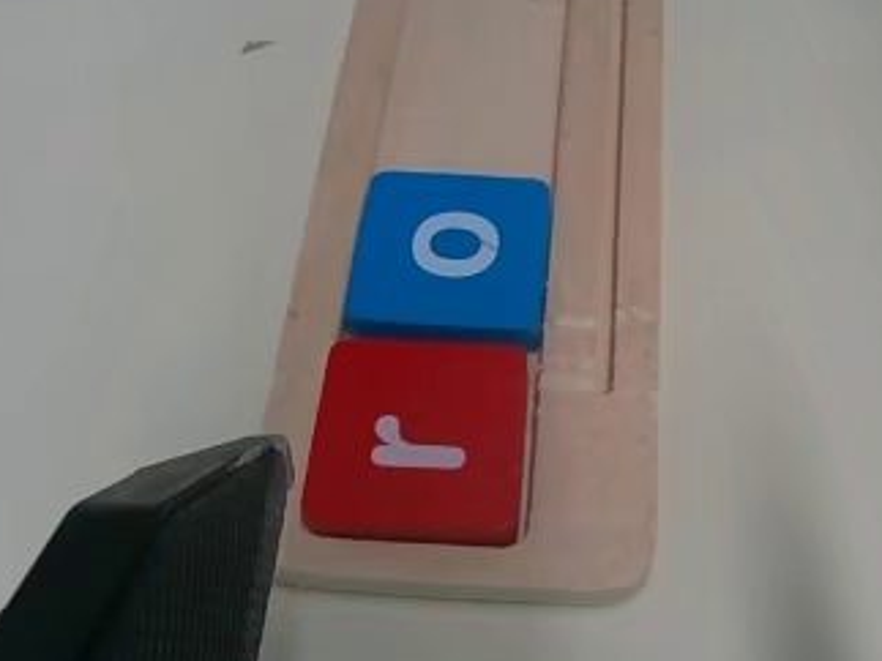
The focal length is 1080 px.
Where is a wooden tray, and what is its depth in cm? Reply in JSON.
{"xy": [506, 20], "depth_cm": 19.6}
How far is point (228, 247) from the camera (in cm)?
17.3
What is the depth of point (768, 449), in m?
0.156
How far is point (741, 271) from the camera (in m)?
0.173
